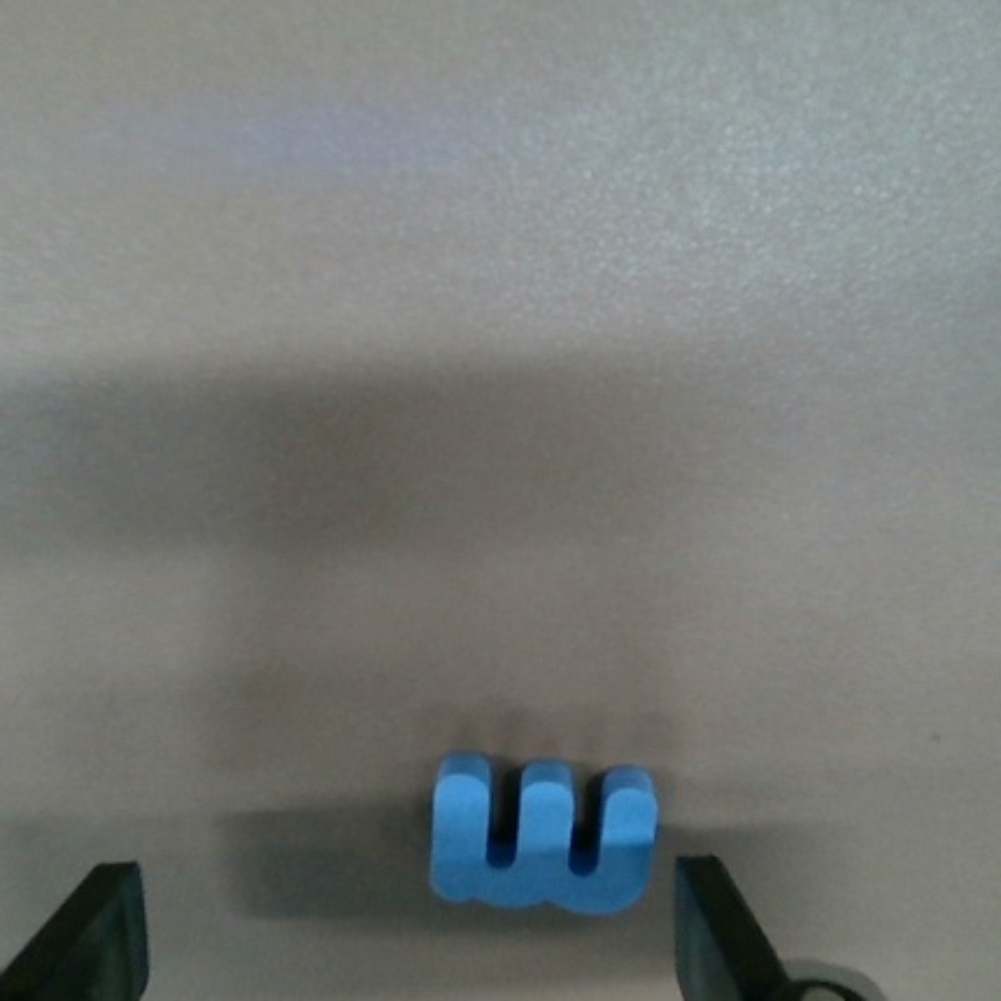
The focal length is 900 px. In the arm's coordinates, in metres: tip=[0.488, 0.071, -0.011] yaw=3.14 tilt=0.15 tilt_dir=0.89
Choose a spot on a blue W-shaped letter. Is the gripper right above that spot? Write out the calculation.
Blue W-shaped letter: at (543, 834)
Spot straight below the gripper: (412, 871)
Offset right in the image ≈ 0.024 m
Offset up in the image ≈ 0.015 m
Image right, in the arm's axes = (cos(yaw), sin(yaw)) = (cos(3.14), sin(3.14)) = (-1.000, 0.002)
Image up, in the arm's axes = (-sin(yaw), cos(yaw)) = (-0.002, -1.000)
Move = offset right × image right + offset up × image up = 0.024 × (-1.000, 0.002) + 0.015 × (-0.002, -1.000) = (-0.024, -0.015) m
Target = tip + move = (0.488, 0.071) + (-0.024, -0.015) = (0.464, 0.056) m
Length of the move = √((-0.024)² + (-0.015)²) = 0.028 m
Lined up (within 0.02 m)? 0.028 ≥ 0.02, so no
